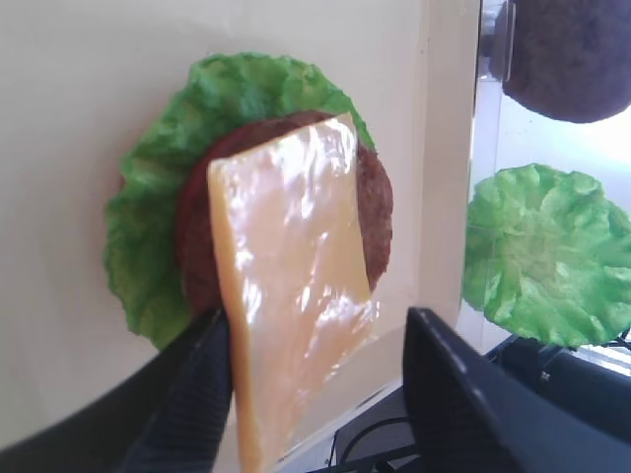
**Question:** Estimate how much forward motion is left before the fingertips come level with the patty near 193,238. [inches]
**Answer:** The patty near 193,238 lies ahead of the gripper tips, along the gripper axis, by 1.2 in.

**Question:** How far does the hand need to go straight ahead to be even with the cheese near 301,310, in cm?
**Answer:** The forward distance from the fingertips along the gripper's pointing direction to the cheese near 301,310 is 1.2 cm.

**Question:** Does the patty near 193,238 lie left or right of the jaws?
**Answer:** For alignment with the patty near 193,238, the direction of travel is left.

